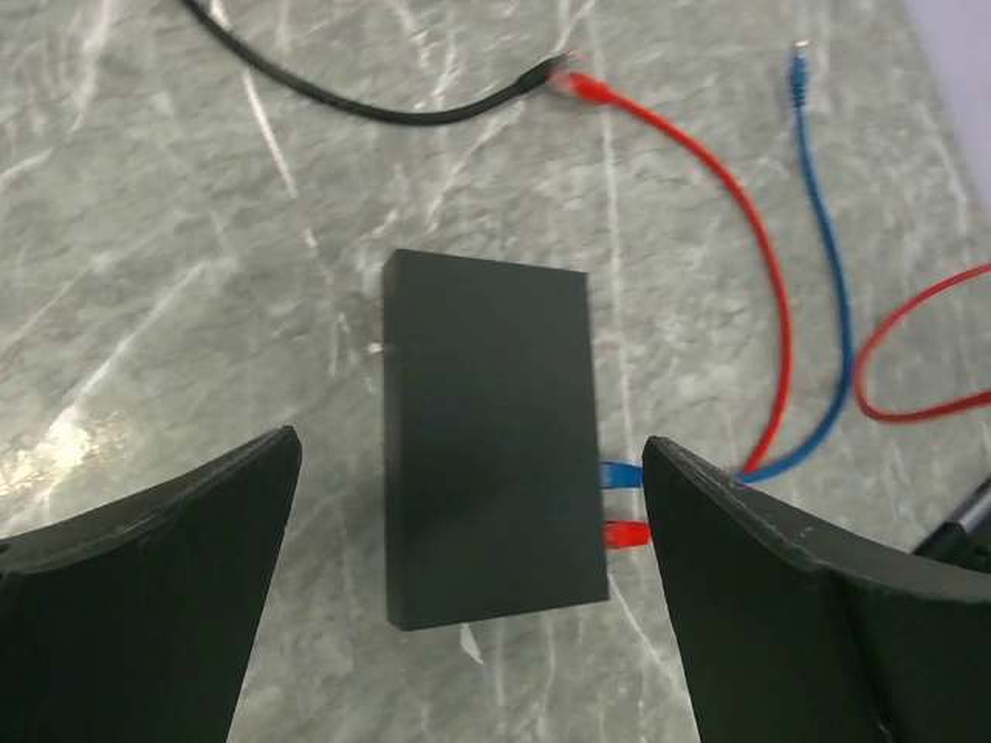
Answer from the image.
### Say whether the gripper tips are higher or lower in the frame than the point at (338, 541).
higher

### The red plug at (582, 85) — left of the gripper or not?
no

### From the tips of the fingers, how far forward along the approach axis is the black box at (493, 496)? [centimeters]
around 4.5 cm

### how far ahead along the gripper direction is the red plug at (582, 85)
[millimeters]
around 259 mm

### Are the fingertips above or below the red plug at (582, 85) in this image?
below

